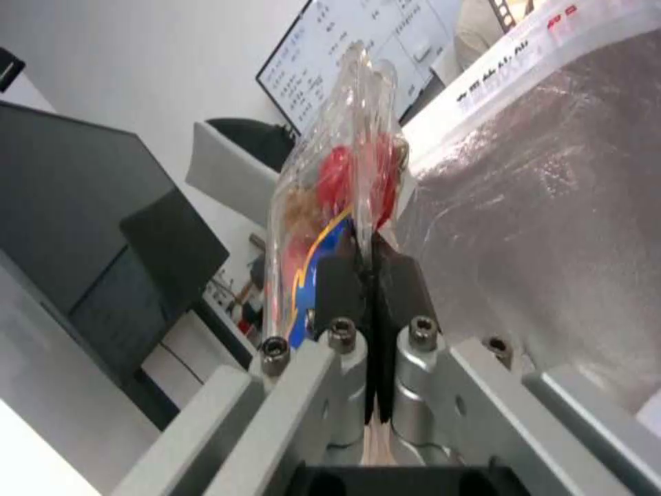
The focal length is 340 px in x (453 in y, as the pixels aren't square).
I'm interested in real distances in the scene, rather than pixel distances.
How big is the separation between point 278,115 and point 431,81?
1295 mm

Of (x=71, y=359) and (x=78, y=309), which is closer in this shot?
(x=78, y=309)

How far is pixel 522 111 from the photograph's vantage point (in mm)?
257

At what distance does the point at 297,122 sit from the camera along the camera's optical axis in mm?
2642

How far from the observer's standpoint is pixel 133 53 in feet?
8.46

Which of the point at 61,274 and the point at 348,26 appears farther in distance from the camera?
the point at 348,26

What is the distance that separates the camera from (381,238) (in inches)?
5.31

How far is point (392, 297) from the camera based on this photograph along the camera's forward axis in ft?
0.34

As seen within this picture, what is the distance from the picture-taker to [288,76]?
8.467 ft

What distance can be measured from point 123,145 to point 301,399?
4.743 feet

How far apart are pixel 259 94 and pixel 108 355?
2358mm

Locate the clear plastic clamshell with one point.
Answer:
(330, 186)

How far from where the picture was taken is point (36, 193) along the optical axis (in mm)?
707

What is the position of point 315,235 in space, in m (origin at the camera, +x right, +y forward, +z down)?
(-0.007, 0.151, -0.004)

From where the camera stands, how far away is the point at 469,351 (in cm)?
7.9

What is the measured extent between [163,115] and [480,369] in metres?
3.05

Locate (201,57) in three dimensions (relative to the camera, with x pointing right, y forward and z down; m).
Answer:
(-1.023, 2.627, -1.124)

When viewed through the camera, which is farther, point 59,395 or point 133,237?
point 133,237
